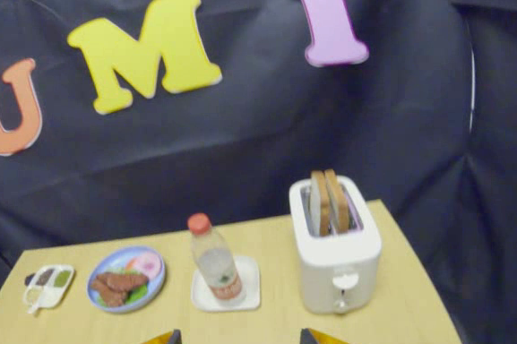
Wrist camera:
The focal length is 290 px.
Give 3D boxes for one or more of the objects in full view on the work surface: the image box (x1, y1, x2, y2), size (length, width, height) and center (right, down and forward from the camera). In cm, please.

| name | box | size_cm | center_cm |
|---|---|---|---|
| white toaster | [289, 176, 382, 314] | [14.0, 12.1, 17.1] | [12.7, 16.7, 44.2] |
| plate of food | [87, 246, 166, 314] | [19.8, 18.3, 3.5] | [-29.6, 25.3, 55.4] |

